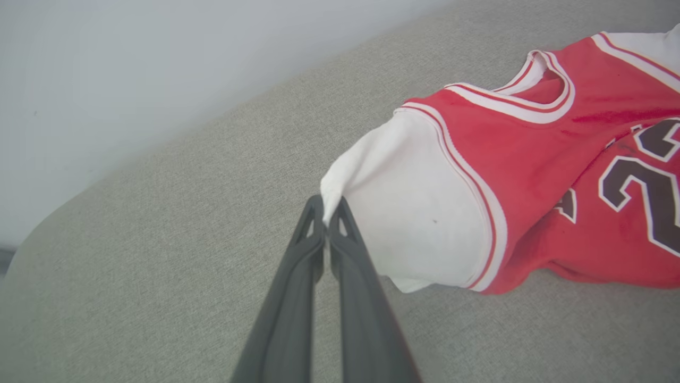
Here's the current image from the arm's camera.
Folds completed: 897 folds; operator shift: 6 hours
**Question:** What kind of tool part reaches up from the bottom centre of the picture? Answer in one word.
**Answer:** Gripper

**Question:** Compute the depth of the pale wall at (133, 64) in camera coordinates. In centimeters, please. Return JSON.
**Answer:** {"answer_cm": 39.3}

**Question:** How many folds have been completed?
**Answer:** 897 folds

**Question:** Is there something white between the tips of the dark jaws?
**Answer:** Yes, a bit of white fabric is between the tips.

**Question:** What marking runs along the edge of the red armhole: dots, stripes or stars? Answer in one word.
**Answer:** Stripes

